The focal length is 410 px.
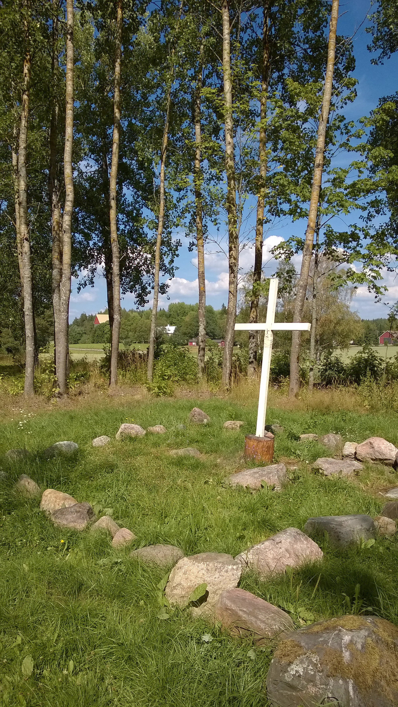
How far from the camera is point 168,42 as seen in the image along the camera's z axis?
13.8 meters

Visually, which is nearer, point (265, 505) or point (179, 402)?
point (265, 505)

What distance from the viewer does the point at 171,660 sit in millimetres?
2248

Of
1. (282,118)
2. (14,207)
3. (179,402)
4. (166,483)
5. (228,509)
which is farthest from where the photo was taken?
(14,207)

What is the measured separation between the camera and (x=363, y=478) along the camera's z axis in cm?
522

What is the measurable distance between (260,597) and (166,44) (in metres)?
16.7

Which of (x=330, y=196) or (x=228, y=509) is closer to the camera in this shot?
(x=228, y=509)

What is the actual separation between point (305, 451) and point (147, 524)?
306 cm

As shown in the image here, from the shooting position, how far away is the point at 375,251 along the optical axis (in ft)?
35.1

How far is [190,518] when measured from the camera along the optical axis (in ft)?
12.6

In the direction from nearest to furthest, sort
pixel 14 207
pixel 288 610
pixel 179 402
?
pixel 288 610 < pixel 179 402 < pixel 14 207

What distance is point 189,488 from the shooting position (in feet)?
15.2

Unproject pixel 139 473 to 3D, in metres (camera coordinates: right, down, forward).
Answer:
(-0.73, 1.49, 5.12)

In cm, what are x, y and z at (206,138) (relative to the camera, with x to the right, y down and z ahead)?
(24, -660, 1266)

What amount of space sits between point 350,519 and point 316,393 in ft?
22.3

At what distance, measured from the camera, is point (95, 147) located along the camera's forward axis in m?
17.5

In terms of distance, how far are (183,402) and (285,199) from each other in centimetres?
651

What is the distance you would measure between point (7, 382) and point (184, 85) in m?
11.3

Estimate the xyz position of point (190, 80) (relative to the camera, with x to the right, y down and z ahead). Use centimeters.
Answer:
(-29, -906, 1370)

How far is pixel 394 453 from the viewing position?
5691mm

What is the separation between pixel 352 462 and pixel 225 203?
895cm

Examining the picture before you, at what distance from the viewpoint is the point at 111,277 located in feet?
59.3

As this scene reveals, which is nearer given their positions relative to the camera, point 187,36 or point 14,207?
point 187,36
